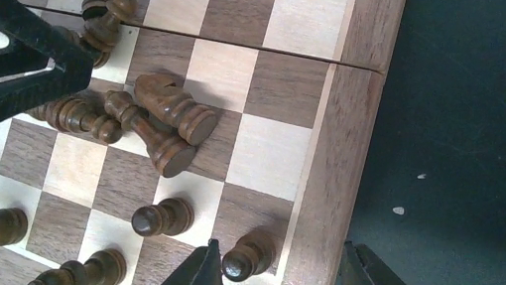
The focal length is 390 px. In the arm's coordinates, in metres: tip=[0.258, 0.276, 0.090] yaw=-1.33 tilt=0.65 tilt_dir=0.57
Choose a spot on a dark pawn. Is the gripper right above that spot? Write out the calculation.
Dark pawn: at (1, 226)
Spot straight below the gripper: (315, 238)
Offset right in the image ≈ -0.144 m
Offset up in the image ≈ 0.002 m
Image right, in the arm's axes = (cos(yaw), sin(yaw)) = (cos(-1.33), sin(-1.33)) = (0.238, -0.971)
Image up, in the arm's axes = (-sin(yaw), cos(yaw)) = (0.971, 0.238)
Move = offset right * image right + offset up * image up = -0.144 * (0.238, -0.971) + 0.002 * (0.971, 0.238) = (-0.032, 0.140) m
New position = tip + move = (0.258, 0.276) + (-0.032, 0.140) = (0.226, 0.416) m
Length of the move = sqrt((-0.032)^2 + 0.140^2) = 0.144 m
Lined up (within 0.02 m)? 0.144 >= 0.02, so no
